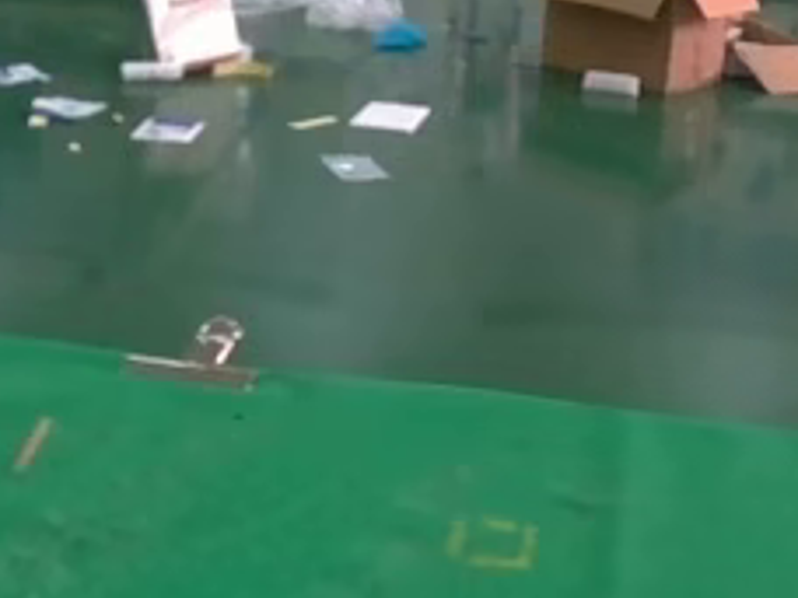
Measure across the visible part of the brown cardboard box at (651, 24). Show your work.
Actual size ≈ 56.5 cm
Edges: (547, 16), (725, 31)
Size in pixels = √((725 − 547)² + (31 − 16)²) = 179 px
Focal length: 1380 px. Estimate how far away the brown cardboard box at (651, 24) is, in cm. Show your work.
Distance = focal length × actual size ÷ size in pixels = 1380 × 56.5 ÷ 179 = 435.6 cm
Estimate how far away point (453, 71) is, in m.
4.603
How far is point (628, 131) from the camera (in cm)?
424.0
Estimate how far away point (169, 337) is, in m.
2.562
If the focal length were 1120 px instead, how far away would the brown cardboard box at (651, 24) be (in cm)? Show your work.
Distance = focal length × actual size ÷ size in pixels = 1120 × 56.5 ÷ 179 = 353.5 cm
